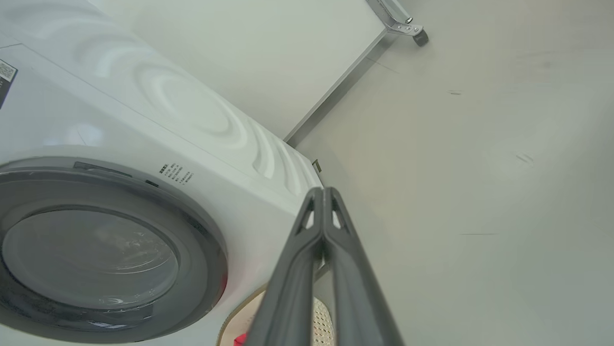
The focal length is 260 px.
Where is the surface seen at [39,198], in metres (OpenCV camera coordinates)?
(-0.409, 0.039, 0.387)

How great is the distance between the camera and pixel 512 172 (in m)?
0.458

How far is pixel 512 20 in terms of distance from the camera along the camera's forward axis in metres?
0.630

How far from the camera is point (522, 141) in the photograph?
47.2cm

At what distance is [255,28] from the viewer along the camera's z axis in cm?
87.6

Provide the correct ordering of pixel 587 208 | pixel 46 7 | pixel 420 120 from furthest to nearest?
pixel 420 120, pixel 46 7, pixel 587 208

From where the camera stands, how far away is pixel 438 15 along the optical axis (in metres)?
0.882

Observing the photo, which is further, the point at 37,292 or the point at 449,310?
the point at 37,292

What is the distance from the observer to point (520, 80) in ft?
1.758

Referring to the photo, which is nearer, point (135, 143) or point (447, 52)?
point (135, 143)

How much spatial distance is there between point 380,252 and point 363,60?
86.6 centimetres

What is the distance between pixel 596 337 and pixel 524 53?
1.830 feet

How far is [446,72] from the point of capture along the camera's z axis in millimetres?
722

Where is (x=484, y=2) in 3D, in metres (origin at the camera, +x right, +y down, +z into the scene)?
(0.504, -0.483, 0.736)

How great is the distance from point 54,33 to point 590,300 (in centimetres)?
90.0

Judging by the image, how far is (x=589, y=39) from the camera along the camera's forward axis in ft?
1.516

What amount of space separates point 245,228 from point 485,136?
1.766 feet

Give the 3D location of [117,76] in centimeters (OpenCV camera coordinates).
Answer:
(-33.8, -17.1, 47.2)

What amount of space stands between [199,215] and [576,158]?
2.104 feet

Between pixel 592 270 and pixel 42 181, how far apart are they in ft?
2.556

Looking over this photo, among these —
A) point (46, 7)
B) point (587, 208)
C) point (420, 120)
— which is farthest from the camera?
point (420, 120)

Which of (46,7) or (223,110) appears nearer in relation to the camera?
(46,7)

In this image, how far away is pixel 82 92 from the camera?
0.373 m
